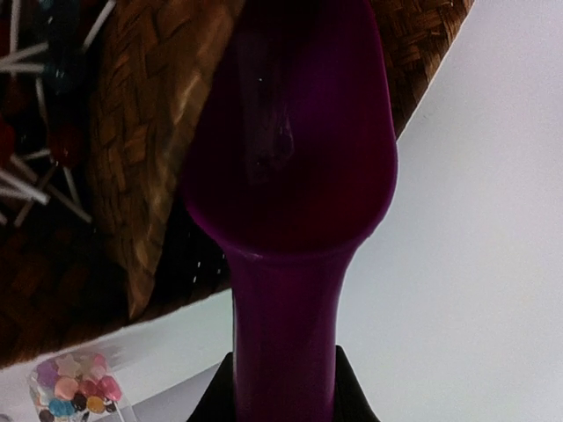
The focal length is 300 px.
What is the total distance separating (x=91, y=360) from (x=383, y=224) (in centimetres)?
39.1

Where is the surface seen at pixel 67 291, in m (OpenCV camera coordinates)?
(-0.061, 0.023, 0.072)

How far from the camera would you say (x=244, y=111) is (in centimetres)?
8.8

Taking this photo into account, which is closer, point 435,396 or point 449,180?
point 449,180

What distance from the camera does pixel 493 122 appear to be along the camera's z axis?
0.28m

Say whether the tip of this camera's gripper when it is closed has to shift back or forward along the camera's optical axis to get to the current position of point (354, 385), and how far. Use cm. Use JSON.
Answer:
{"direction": "back", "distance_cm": 2.1}

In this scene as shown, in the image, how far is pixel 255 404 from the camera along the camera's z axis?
0.197ft

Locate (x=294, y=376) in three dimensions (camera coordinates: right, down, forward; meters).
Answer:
(0.004, 0.037, 0.060)

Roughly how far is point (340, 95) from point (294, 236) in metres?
0.05

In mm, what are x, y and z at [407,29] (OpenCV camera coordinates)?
(54, -74, 99)

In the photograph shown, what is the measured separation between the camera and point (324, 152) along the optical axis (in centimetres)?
8.6

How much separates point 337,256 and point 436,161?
1.135 ft

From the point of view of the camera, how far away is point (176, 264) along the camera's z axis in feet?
0.31

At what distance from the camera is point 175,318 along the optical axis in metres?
0.27

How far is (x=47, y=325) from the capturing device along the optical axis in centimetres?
6.2

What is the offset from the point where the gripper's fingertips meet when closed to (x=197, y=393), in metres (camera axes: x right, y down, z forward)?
(-0.143, 0.283, 0.383)

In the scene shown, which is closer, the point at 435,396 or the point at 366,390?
the point at 435,396

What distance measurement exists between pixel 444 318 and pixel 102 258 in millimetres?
430

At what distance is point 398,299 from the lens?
1.360 ft

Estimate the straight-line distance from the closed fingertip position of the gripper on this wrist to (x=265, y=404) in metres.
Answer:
0.04

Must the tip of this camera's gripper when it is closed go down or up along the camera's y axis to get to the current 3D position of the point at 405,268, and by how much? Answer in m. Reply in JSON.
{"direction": "down", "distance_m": 0.029}

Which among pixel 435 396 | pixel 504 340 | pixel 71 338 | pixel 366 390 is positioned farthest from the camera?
pixel 366 390

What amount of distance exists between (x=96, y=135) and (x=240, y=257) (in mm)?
58

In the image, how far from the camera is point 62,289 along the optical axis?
72 millimetres

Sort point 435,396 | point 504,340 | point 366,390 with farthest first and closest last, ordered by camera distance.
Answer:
point 366,390
point 435,396
point 504,340

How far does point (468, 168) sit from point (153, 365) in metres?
0.46

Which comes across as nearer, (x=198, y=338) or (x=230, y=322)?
(x=198, y=338)
